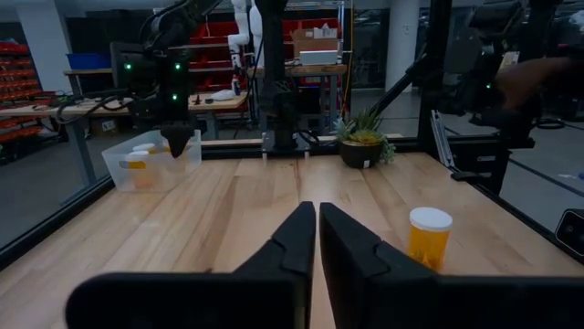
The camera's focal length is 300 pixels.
How wide does the white cap at column 431, row 219 measure (millimeters)? No need to be exact. Leave out the unit. Answer: 46
